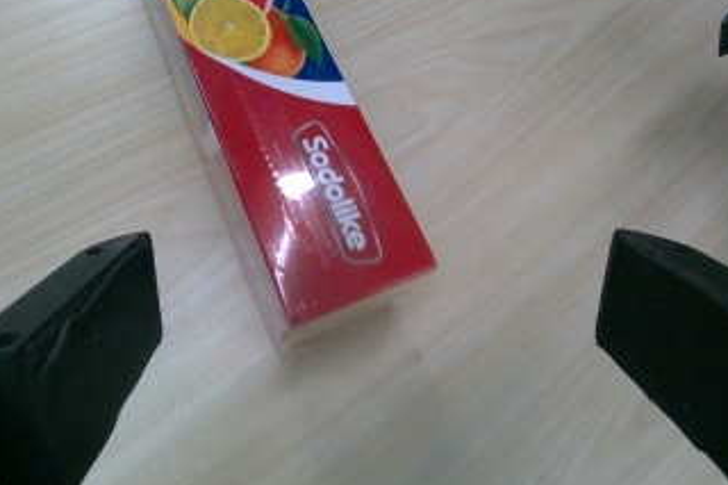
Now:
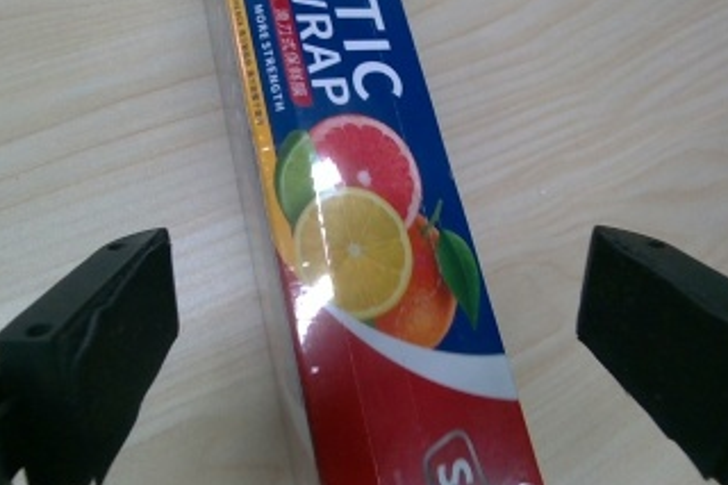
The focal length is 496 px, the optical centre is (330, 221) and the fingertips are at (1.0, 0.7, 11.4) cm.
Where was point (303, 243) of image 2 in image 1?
[195, 25]
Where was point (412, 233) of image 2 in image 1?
[269, 17]
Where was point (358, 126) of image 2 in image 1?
out of view
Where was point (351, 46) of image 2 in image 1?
out of view
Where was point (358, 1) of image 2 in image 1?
out of view
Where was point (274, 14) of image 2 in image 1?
out of view
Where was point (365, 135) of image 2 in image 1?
out of view
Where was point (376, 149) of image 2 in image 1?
out of view
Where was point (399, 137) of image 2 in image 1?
out of view
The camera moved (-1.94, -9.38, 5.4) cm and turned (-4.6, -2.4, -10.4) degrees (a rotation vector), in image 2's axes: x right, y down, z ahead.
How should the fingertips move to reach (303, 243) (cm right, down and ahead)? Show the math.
In image 1: (195, 25)
Lens distortion: small
Without the rotation = (195, 25) rotated by (4.6, 2.4, 10.4) degrees = (254, -41)
Parallax in y = -41 - 243 = -284 px
Pixels from centre = -41 - 221 = -262 px
Depth = (focal length × move down - pixels from centre × move ahead) / parallax = (496 × (-9.38) - (-262) × 5.4) / (-284) = (-4652.48 - (-1414.8)) / (-284) = -3237.68 / (-284) = 11.4 cm
Right of the camera = (x - centre x) × depth / focal length = (303 - 330) × 11.4 / 496 = -0.6 cm
Down from the camera = (y - centre y) × depth / focal length = (243 - 221) × 11.4 / 496 = 0.5 cm
From the fingertips = (right, down, depth) - fingertips = (-0.6, 0.5, 11.4) - (1.0, 0.7, 11.4) = (-1.6, -0.2, 0.0) cm
Between the fingers? yes
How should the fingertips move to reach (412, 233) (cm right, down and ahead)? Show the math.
In image 1: (269, 17)
Lens distortion: small
Without the rotation = (269, 17) rotated by (4.6, 2.4, 10.4) degrees = (331, -37)
Parallax in y = -37 - 233 = -270 px
Pixels from centre = -37 - 221 = -258 px
Depth = (focal length × move down - pixels from centre × move ahead) / parallax = (496 × (-9.38) - (-258) × 5.4) / (-270) = (-4652.48 - (-1393.2)) / (-270) = -3259.28 / (-270) = 12.1 cm
Right of the camera = (x - centre x) × depth / focal length = (412 - 330) × 12.1 / 496 = 2.0 cm
Down from the camera = (y - centre y) × depth / focal length = (233 - 221) × 12.1 / 496 = 0.3 cm
From the fingertips = (right, down, depth) - fingertips = (2.0, 0.3, 12.1) - (1.0, 0.7, 11.4) = (1.0, -0.4, 0.7) cm
Between the fingers? maybe
